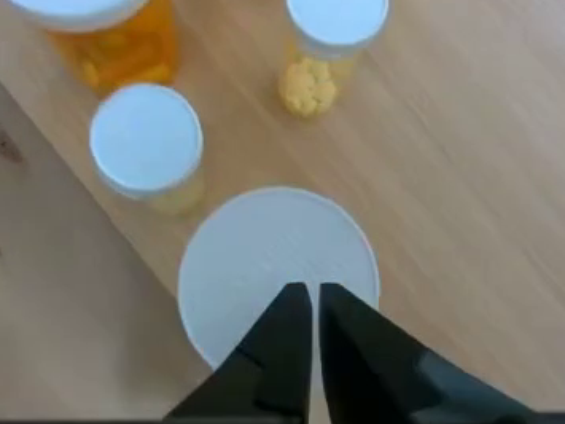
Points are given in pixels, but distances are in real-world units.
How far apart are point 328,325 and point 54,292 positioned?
0.540 feet

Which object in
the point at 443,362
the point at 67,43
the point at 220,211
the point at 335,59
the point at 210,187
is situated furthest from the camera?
the point at 210,187

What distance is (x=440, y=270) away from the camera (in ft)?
0.608

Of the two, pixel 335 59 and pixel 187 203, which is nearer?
pixel 335 59

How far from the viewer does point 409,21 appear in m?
0.200

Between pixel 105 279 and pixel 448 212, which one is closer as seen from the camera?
pixel 448 212

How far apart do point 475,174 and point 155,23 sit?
4.89 inches

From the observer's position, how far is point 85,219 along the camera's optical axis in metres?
0.222

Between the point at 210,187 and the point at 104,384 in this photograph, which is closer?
the point at 210,187

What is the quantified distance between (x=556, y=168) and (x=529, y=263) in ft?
0.126

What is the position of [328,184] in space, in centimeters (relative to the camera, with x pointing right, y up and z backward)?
(1.6, 1.0, -18.7)

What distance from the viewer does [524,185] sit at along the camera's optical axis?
0.634 feet

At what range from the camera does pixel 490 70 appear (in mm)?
200

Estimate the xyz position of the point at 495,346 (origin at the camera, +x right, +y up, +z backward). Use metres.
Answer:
(0.075, -0.048, -0.182)

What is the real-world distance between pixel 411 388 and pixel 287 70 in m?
0.144

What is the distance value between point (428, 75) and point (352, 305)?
0.132 meters

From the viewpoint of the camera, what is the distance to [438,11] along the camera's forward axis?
202mm

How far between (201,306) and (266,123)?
0.310ft

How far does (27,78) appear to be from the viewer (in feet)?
0.606

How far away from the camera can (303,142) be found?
7.45 inches

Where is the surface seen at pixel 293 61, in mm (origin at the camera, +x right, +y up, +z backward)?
(4, 54, -188)

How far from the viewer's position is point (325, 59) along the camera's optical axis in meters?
0.136

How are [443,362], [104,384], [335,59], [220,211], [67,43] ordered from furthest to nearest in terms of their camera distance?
[104,384] > [67,43] > [335,59] > [220,211] > [443,362]
